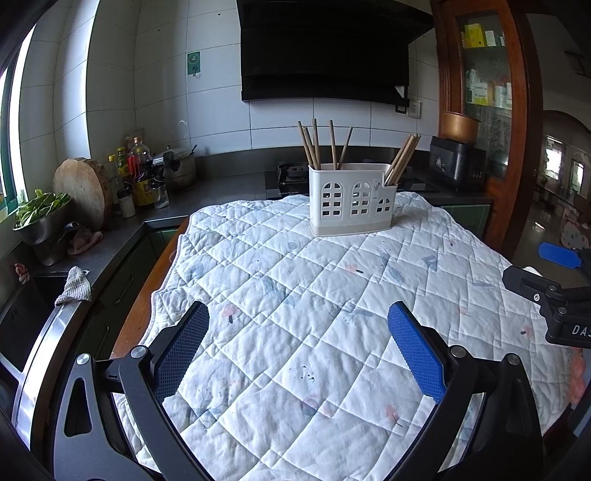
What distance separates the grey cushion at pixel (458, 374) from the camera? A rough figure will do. Not in view.
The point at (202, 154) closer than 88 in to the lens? Yes.
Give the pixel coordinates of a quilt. (332, 296)
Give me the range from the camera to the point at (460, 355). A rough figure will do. About 2 in.
